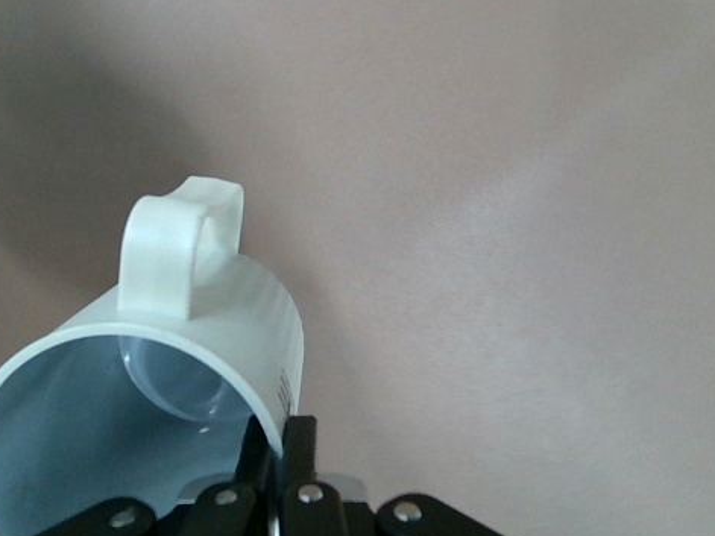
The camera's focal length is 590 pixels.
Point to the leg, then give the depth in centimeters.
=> no leg in this image
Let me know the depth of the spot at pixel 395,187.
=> about 29.2 cm
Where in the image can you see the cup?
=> 137,397
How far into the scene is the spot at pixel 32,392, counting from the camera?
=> about 16.2 cm
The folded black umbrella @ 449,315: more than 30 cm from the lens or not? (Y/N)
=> folded black umbrella not found
